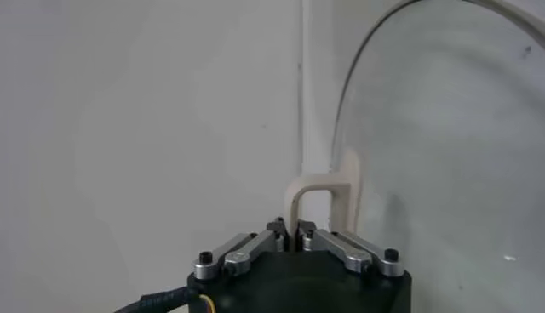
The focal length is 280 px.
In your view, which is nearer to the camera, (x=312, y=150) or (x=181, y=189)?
(x=312, y=150)

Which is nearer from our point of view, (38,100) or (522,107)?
(522,107)

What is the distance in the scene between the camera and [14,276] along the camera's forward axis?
554 mm

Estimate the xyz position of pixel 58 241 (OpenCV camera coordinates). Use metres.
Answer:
(-0.427, 0.161, 0.545)

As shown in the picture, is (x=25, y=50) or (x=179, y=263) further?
(x=179, y=263)

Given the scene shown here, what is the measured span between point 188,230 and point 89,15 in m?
0.42

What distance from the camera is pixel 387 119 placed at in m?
0.23

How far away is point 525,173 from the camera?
11.9 cm

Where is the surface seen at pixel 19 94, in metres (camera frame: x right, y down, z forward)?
(-0.432, -0.108, 0.468)

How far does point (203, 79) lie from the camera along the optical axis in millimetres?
496

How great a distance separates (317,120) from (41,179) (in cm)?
51.1

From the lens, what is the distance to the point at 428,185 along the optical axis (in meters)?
0.18

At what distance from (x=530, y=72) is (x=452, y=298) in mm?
129

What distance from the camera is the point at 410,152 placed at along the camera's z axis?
0.645 feet

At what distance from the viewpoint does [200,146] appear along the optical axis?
0.53m

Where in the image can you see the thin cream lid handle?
(318, 184)

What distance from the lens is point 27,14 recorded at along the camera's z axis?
439 millimetres

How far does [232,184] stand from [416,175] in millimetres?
408
